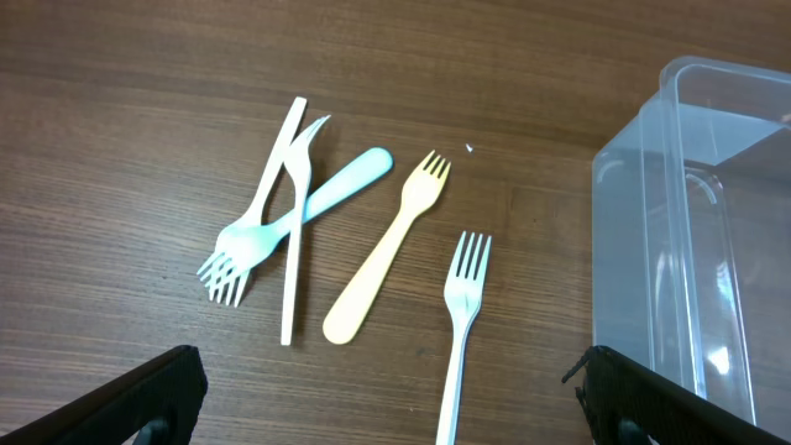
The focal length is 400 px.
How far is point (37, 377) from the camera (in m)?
0.241
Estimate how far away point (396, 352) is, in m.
0.265
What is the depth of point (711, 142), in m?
0.298
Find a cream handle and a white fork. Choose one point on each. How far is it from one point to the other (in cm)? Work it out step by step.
Cream handle: at (347, 314), depth ~ 26.6 cm
White fork: at (465, 278), depth ~ 28.3 cm
Gap across the image ~ 8.3 cm
Depth gap = 28.3 - 26.6 = 1.7 cm
Distance = sqrt(gap across the image**2 + depth gap**2) = sqrt(8.3**2 + 1.7**2) = 8.5 cm
